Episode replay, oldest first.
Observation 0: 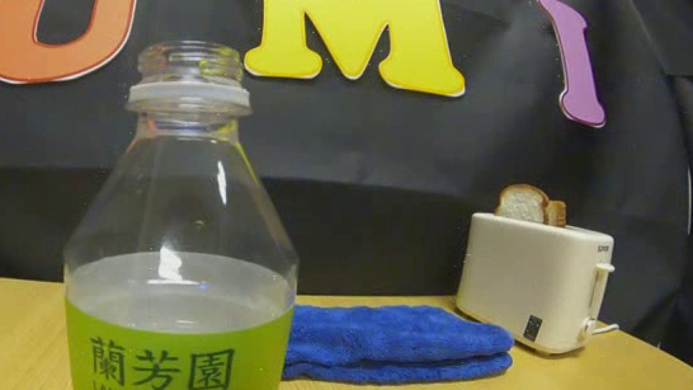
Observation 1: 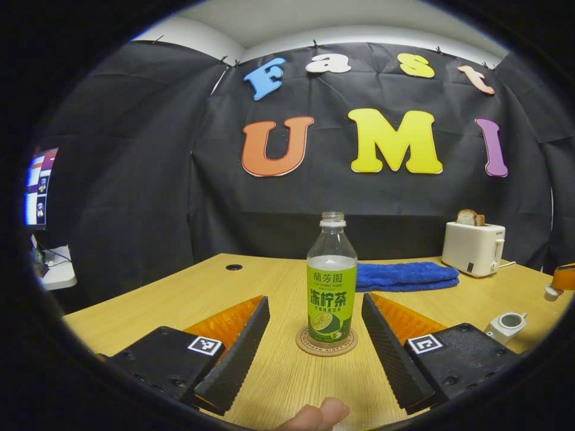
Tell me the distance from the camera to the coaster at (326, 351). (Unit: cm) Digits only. 18.3
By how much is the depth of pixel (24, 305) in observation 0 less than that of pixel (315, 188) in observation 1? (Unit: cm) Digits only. 29.3
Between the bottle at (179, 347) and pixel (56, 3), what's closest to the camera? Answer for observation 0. bottle at (179, 347)
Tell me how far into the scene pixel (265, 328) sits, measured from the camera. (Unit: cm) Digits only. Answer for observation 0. 8.6
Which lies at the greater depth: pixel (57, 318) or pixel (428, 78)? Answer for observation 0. pixel (428, 78)
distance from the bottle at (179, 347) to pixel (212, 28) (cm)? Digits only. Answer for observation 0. 53.8
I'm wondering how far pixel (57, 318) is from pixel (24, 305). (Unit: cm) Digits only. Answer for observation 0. 5.9
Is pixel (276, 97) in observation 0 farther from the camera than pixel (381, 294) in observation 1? Yep.
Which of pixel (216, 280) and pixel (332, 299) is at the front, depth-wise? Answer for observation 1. pixel (332, 299)
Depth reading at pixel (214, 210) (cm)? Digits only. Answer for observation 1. 73.3
